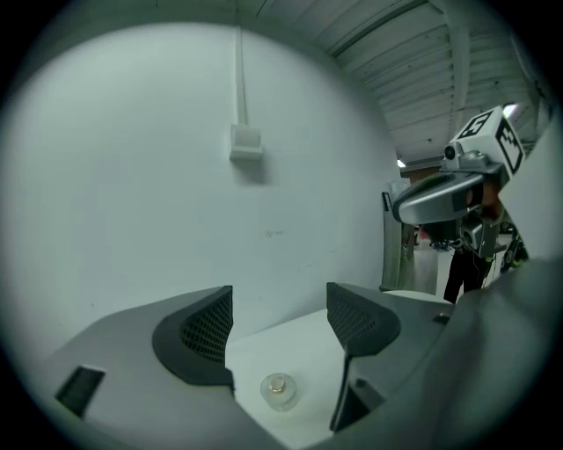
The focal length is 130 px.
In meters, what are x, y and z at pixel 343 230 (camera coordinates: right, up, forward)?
(0.291, -0.032, 0.590)

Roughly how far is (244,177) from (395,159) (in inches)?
76.51

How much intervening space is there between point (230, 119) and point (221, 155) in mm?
126

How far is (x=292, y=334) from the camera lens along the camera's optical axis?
1.147 feet

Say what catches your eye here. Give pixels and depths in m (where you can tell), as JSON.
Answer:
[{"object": "small white box", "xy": [247, 141], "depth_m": 0.305}, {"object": "bottle", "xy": [279, 389]}]

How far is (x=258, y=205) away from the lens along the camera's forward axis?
37.2 cm

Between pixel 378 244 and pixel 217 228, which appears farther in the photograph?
pixel 378 244

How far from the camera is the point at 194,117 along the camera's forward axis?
0.264 metres

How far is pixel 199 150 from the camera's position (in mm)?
282

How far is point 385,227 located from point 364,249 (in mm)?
383

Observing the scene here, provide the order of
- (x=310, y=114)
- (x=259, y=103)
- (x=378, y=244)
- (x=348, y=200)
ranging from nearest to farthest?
(x=259, y=103) → (x=310, y=114) → (x=348, y=200) → (x=378, y=244)

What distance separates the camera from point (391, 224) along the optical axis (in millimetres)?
844

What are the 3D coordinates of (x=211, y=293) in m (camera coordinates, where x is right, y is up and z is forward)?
(-0.042, -0.042, 0.069)

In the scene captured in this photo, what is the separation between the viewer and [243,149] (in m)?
0.301

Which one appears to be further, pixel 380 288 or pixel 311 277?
pixel 380 288

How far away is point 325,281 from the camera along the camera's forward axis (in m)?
0.532

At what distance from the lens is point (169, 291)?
248mm

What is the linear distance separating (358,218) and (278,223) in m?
0.504
